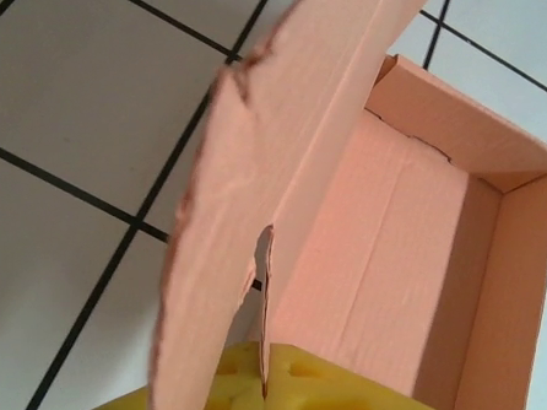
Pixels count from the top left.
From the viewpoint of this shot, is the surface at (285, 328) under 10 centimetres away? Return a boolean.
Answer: false
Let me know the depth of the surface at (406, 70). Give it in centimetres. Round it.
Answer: About 22 centimetres from the camera.
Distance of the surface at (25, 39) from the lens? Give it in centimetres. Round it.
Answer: 21 centimetres, roughly.
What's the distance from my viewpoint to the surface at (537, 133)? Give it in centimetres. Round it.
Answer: Around 30 centimetres.
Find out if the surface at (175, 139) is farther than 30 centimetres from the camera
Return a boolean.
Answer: false
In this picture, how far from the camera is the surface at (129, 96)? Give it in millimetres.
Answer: Approximately 219 millimetres.
